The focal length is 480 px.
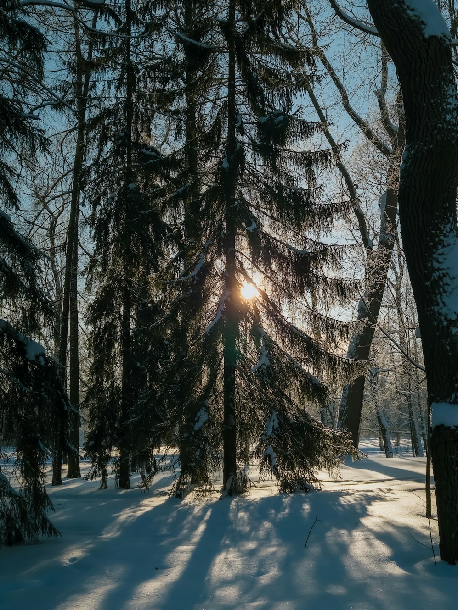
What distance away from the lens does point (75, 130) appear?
12.2 metres

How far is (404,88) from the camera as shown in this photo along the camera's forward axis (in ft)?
14.2

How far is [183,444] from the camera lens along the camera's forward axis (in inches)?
300

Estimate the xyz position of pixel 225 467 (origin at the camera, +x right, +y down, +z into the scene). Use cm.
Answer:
(-6, 272, 800)

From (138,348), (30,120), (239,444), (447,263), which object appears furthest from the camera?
(138,348)

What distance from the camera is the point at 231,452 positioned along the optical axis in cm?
800

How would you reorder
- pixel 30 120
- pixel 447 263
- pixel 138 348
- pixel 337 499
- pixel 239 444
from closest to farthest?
pixel 447 263
pixel 30 120
pixel 337 499
pixel 239 444
pixel 138 348

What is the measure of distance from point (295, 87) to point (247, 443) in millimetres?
6281

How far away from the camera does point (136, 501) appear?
8284 mm

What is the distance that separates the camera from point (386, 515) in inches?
227

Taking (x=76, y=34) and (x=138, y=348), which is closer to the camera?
(x=76, y=34)

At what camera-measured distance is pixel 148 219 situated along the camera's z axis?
10.4 meters

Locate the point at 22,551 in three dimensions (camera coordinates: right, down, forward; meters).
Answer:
(-2.03, 2.43, 4.71)

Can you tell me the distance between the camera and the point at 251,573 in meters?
4.03

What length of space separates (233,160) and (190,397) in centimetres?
416

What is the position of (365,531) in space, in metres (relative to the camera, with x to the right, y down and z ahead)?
(1.45, 2.41, 5.07)

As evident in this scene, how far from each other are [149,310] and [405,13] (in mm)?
7268

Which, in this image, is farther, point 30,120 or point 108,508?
point 108,508

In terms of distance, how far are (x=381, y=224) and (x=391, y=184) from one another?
4.33ft

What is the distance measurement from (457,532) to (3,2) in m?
7.06

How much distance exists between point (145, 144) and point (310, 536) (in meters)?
9.37

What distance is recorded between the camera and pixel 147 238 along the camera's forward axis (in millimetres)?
11208

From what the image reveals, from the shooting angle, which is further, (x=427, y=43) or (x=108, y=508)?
(x=108, y=508)
